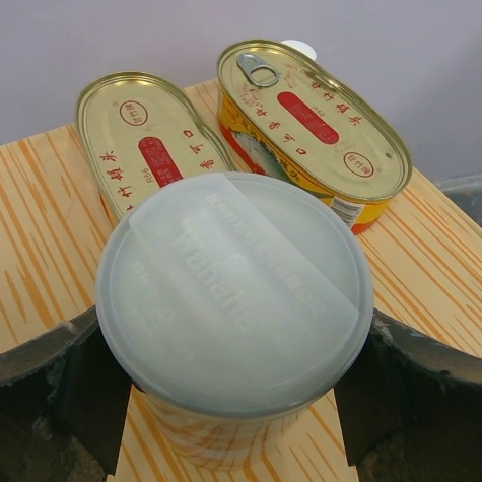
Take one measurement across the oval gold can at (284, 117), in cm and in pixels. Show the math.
Real size ≈ 13.7 cm
Edges: (218, 67), (391, 198)
Apparent size = √((391 − 218)² + (198 − 67)²) = 217 px
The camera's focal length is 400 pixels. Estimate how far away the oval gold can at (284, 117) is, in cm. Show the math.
Depth = focal length × real size ÷ apparent size = 400 × 13.7 ÷ 217 = 25.3 cm
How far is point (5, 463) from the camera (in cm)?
6.3
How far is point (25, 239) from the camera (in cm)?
22.0
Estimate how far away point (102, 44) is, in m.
0.384
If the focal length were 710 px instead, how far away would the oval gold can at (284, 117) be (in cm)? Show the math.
Depth = focal length × real size ÷ apparent size = 710 × 13.7 ÷ 217 = 44.8 cm
